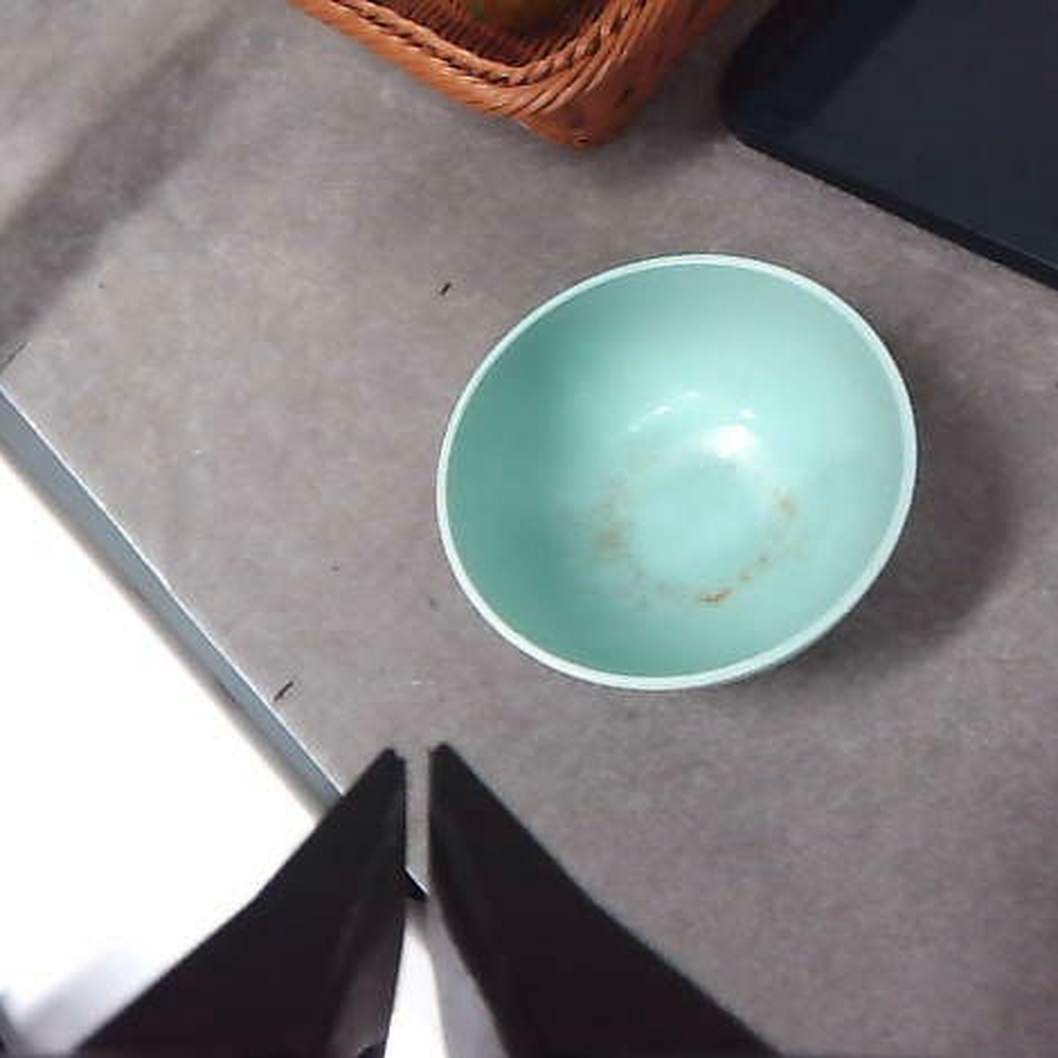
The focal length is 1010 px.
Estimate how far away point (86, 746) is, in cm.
36.8
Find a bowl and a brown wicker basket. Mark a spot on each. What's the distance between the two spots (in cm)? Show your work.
Bowl: at (676, 460), depth: about 31.4 cm
Brown wicker basket: at (570, 79), depth: about 30.8 cm
Gap across the image: about 11.9 cm
Depth gap = 31.4 - 30.8 = 0.6 cm
Total distance = sqrt(gap across the image^2 + depth gap^2) = sqrt(11.9^2 + 0.6^2) = 11.9 cm
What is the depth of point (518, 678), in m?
0.314
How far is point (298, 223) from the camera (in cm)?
41.9
